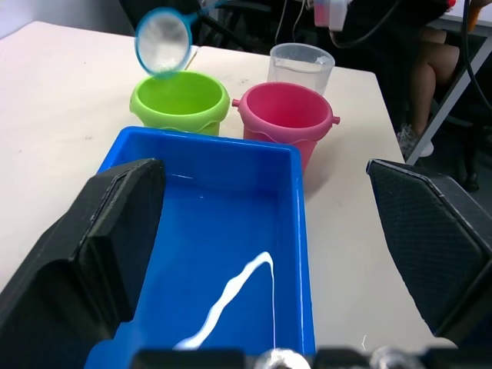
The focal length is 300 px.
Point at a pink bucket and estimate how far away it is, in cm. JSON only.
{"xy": [280, 111], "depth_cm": 38.3}
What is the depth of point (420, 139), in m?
1.290
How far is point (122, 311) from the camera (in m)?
0.069
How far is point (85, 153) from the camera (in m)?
0.382
